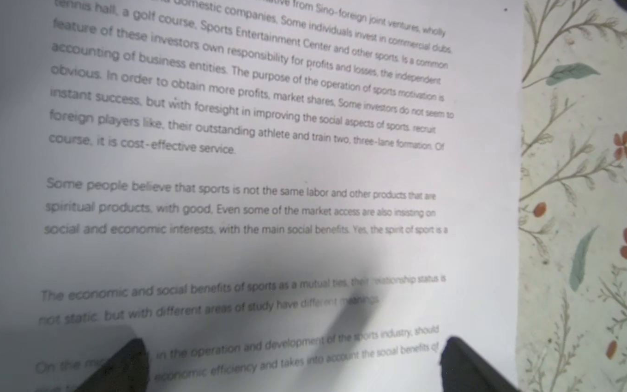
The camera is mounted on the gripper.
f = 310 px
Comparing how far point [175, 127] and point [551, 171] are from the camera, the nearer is point [175, 127].
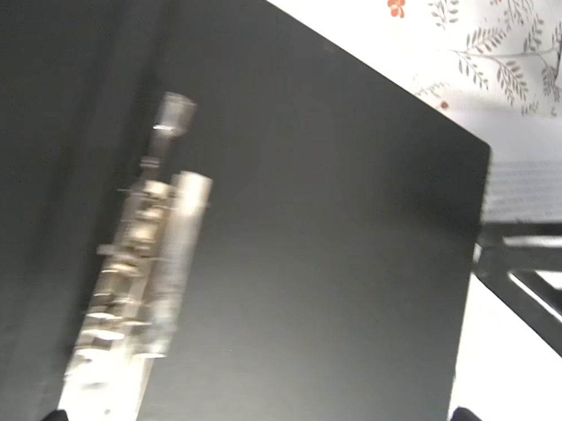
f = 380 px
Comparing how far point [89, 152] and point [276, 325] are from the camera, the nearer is point [89, 152].
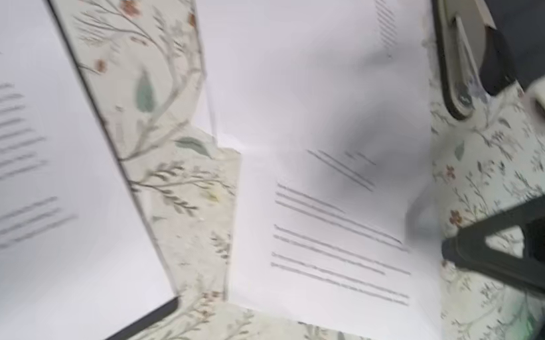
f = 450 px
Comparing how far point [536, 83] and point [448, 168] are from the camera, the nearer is point [536, 83].
